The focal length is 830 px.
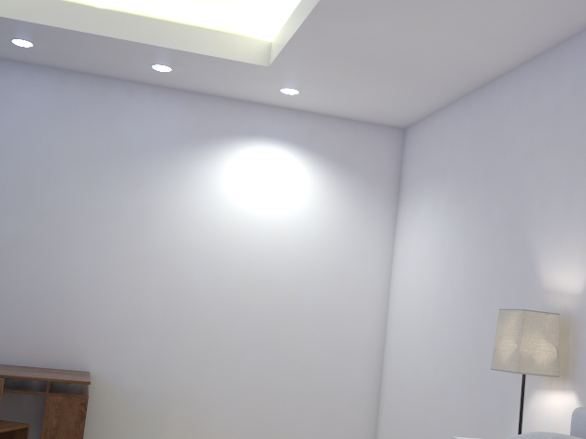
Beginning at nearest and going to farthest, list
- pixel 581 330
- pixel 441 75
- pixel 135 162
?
pixel 581 330
pixel 441 75
pixel 135 162

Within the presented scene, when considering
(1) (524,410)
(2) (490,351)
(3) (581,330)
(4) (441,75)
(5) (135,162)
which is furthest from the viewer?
(5) (135,162)

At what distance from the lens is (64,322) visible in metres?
5.25

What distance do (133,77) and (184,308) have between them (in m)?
1.54

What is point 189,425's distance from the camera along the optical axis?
17.6 ft

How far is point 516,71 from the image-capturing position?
4387 millimetres

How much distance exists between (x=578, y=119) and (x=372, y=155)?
2254 mm

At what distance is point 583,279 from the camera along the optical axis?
11.5 ft

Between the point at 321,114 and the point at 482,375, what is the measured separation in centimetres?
231

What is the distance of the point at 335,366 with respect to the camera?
5.64m

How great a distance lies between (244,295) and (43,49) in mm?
1989

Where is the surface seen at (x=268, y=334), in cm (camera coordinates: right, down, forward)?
(-16, 78, 556)

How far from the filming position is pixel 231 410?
17.9 feet

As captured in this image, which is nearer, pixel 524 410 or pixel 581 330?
pixel 581 330

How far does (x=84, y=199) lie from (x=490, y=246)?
8.50 ft

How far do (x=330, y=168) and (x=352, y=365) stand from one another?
4.51ft

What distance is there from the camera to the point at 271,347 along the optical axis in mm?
5552

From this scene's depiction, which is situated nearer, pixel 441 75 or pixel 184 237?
pixel 441 75

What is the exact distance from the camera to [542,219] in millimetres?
3913

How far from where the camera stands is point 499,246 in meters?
4.30

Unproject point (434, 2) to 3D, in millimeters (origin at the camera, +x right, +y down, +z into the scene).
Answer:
(629, -966, 3687)

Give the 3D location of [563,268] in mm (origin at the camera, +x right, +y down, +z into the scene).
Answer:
(1216, 221, 3681)

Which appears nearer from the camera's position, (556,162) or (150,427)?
(556,162)
